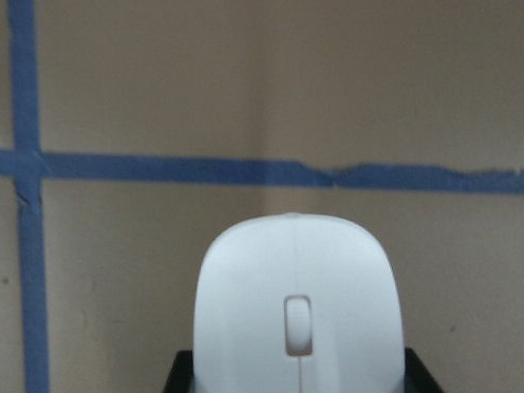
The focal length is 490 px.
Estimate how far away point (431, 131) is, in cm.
19.7
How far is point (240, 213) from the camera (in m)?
0.20
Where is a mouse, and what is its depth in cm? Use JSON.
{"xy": [299, 336], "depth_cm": 13.7}
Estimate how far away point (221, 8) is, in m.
0.19
